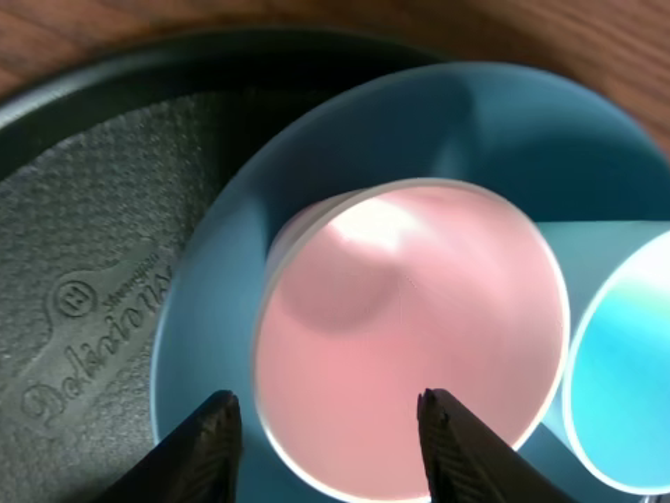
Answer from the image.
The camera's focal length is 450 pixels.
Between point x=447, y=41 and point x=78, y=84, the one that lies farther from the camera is point x=447, y=41.
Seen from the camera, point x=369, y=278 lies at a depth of 16.5 cm.
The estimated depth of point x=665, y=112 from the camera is 21.1 cm.
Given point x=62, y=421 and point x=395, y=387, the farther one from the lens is point x=62, y=421.
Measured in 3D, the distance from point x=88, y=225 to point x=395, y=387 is 12.0 cm.
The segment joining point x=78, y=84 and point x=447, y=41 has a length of 13.5 cm.
